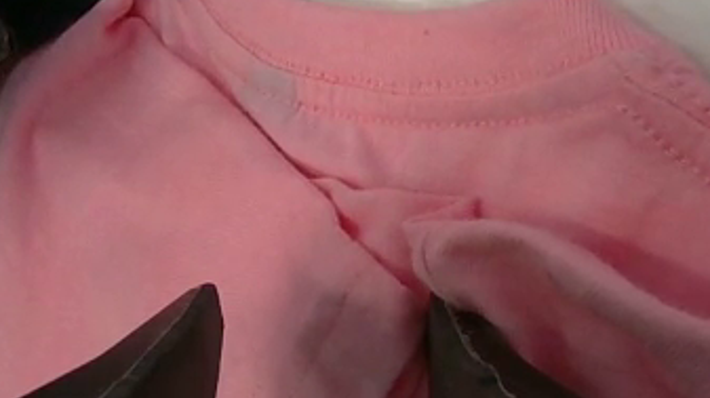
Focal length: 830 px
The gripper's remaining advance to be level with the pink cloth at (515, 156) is 12 mm.
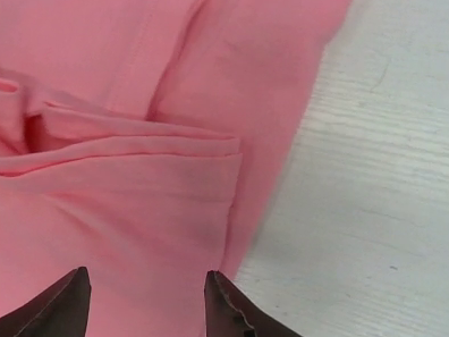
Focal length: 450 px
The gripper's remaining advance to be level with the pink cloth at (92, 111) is 116 mm.
